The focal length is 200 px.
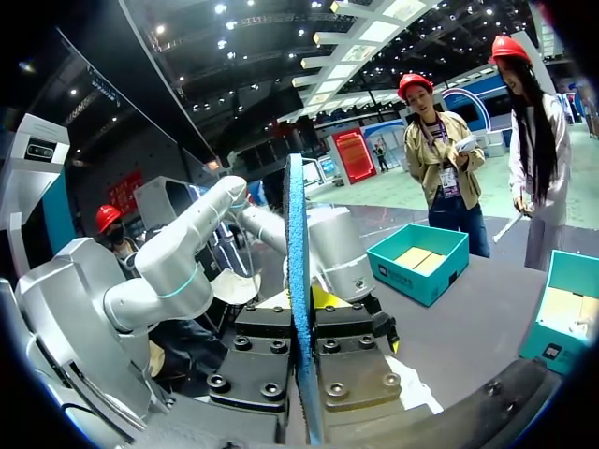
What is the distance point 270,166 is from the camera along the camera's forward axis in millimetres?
7971

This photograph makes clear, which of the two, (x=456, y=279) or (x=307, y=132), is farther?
(x=307, y=132)

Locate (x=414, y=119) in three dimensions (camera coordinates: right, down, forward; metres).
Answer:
(0.697, -0.608, 1.006)

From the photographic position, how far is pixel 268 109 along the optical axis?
7.067 metres

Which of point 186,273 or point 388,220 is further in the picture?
point 388,220

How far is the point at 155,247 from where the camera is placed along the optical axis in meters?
0.315

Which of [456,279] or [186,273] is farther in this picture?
[456,279]

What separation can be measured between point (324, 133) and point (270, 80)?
3319 mm

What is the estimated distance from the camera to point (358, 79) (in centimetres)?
720.3

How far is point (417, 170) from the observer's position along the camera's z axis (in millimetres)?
1066

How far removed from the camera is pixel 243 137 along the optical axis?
7.360 metres

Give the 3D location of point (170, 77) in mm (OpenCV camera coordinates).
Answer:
(-3984, -4147, 3829)

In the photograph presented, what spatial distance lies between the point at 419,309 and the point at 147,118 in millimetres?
8054

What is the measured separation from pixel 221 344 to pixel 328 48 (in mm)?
7975

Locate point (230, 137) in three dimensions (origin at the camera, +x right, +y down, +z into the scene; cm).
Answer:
(-301.5, -323.8, 736.0)

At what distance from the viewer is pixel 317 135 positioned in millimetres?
8122

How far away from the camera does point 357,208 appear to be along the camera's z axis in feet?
17.208

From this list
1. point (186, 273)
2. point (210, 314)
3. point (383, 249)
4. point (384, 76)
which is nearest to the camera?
point (186, 273)

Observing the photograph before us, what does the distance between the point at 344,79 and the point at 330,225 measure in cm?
866.3

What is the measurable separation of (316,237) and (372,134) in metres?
8.883

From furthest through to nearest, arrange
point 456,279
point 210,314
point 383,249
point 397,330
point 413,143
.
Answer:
1. point 210,314
2. point 413,143
3. point 383,249
4. point 456,279
5. point 397,330

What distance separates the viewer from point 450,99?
4.895 m

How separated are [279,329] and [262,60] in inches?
280.13
